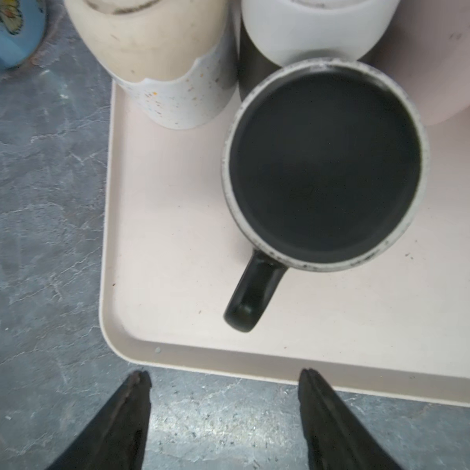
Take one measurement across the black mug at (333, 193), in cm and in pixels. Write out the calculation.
Real size ≈ 7.5 cm
Edges: (224, 195), (422, 193)
Size in the image = sqrt((422 - 224)^2 + (195 - 193)^2) = 198 px
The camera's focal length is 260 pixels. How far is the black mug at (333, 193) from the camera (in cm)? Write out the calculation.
Distance = focal length * real size / size in the image = 260 * 7.5 / 198 = 9.8 cm
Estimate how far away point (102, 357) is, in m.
0.218
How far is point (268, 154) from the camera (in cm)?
10.7
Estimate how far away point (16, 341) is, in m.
0.229
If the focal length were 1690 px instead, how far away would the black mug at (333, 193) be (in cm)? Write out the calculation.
Distance = focal length * real size / size in the image = 1690 * 7.5 / 198 = 64.0 cm
